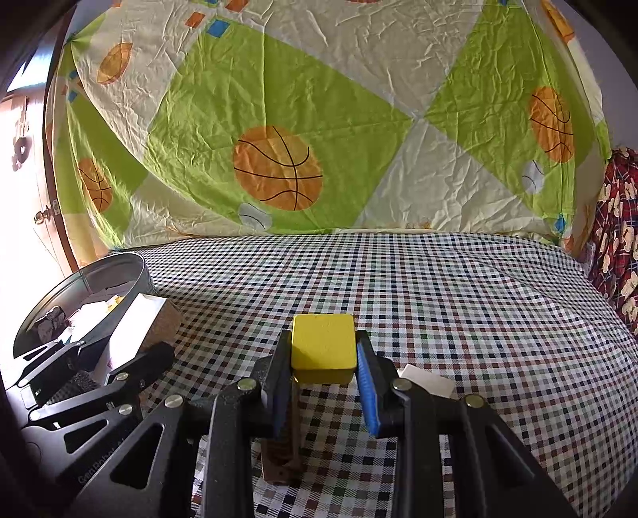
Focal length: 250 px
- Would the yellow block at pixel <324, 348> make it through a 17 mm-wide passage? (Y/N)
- N
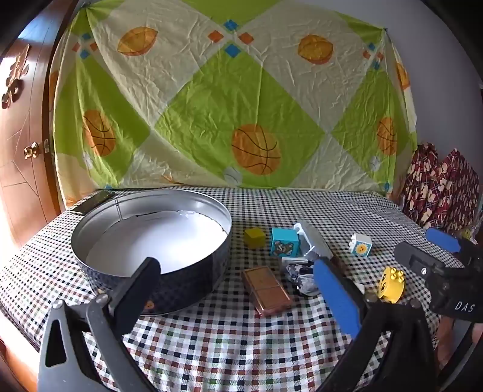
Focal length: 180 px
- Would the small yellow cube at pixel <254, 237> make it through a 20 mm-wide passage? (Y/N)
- N
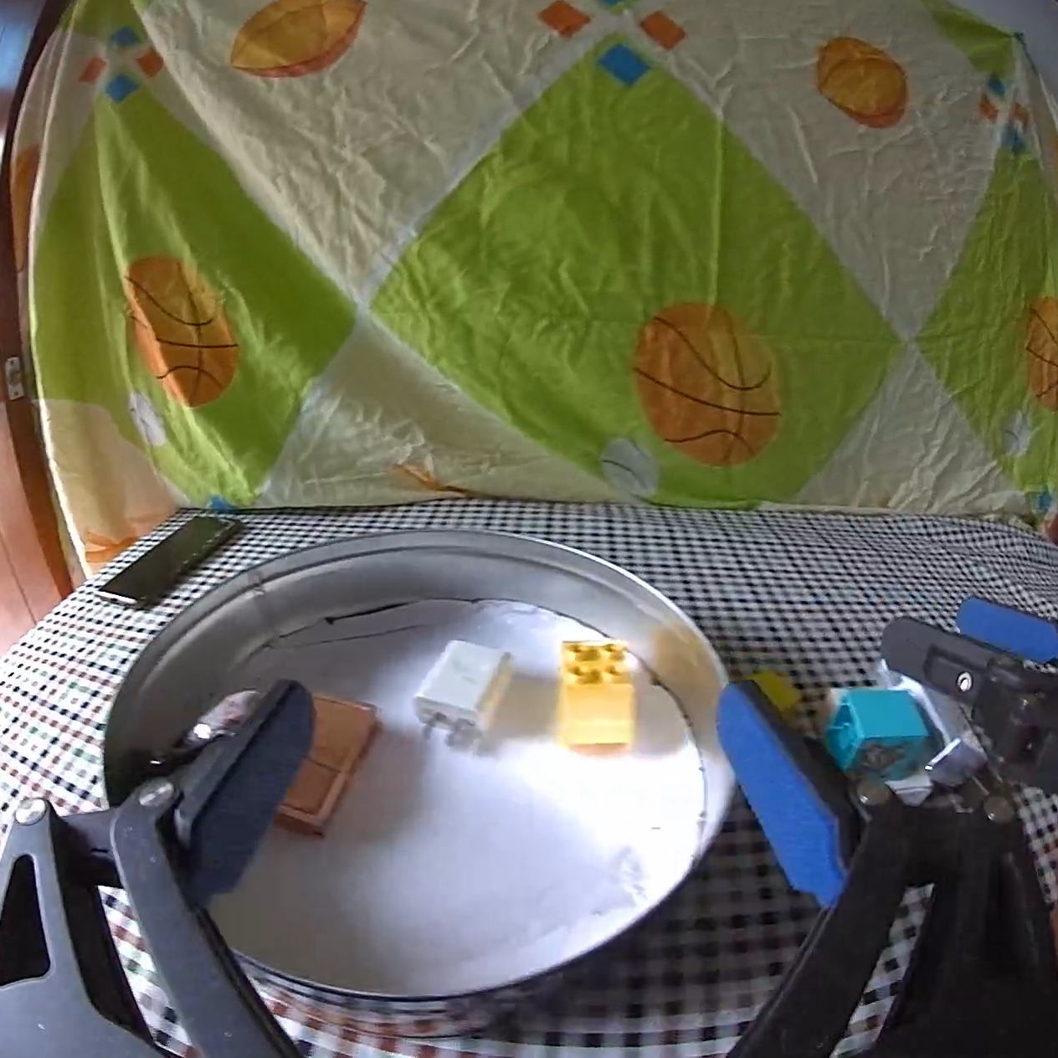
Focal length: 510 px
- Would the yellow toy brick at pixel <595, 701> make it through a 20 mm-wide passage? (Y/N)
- N
